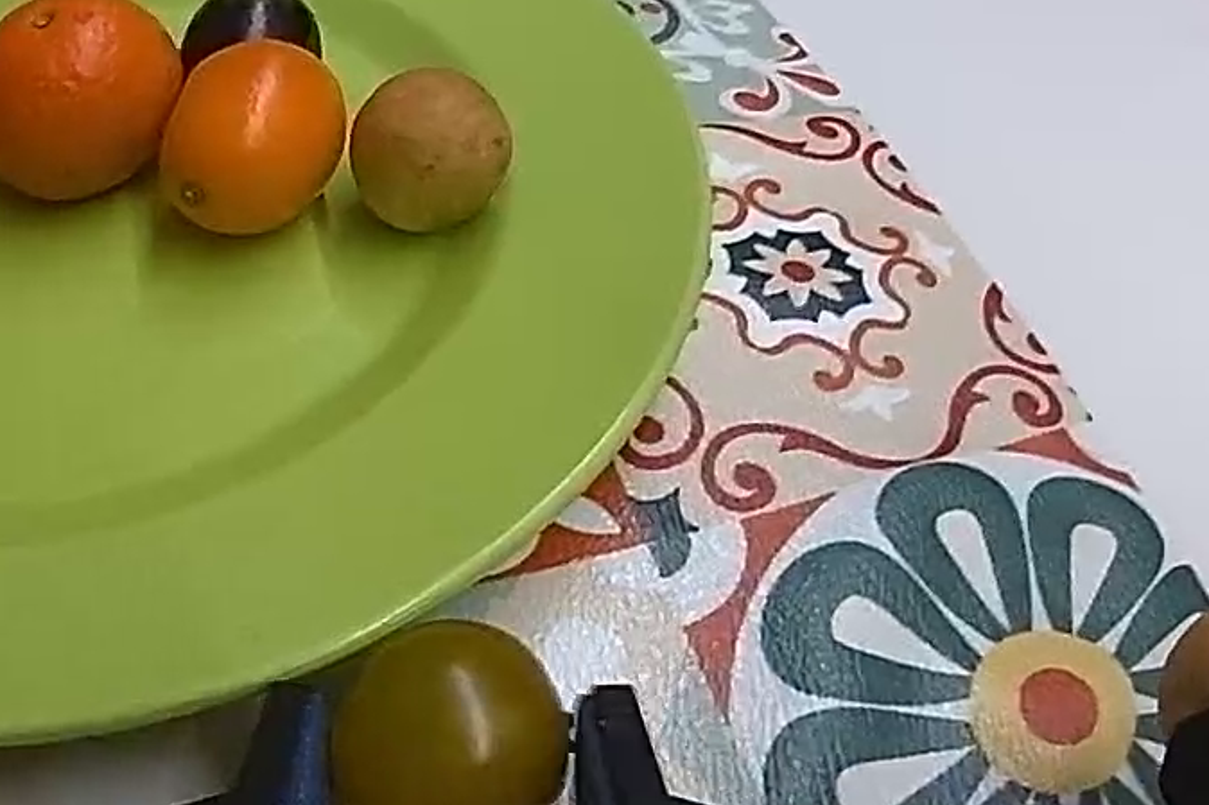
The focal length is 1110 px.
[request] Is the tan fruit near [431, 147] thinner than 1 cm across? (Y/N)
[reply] N
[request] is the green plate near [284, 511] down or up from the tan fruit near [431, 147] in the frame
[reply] down
